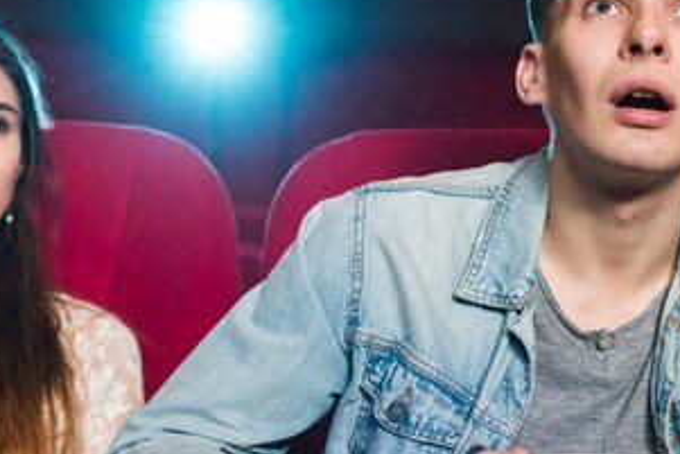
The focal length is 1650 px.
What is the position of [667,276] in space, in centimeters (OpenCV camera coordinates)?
(29, 4, 145)

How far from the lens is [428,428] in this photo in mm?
1397

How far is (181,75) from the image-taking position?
15.5 ft

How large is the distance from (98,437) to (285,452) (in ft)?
0.68

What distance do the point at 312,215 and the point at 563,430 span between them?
29 centimetres

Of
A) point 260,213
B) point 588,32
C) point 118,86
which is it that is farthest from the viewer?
point 118,86

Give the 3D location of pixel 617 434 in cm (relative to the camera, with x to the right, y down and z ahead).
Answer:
(23, 17, 137)

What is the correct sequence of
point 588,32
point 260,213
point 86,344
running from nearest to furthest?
point 588,32 < point 86,344 < point 260,213

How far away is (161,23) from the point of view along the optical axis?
567 centimetres

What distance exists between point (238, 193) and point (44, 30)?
254cm

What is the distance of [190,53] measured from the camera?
4807 mm

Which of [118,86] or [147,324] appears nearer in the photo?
[147,324]

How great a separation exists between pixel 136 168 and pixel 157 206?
0.05m

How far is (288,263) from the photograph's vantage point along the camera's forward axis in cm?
142

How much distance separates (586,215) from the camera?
4.67ft

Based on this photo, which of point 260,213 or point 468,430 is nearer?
point 468,430

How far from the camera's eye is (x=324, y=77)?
4.93m

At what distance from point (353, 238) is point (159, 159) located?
0.40 metres

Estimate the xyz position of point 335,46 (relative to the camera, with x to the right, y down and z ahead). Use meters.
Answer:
(-0.02, -0.60, 5.45)

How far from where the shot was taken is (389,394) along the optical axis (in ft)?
4.61

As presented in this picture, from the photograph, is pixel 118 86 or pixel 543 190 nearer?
pixel 543 190

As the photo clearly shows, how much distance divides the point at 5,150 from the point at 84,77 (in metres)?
3.07

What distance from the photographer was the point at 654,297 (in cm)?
143
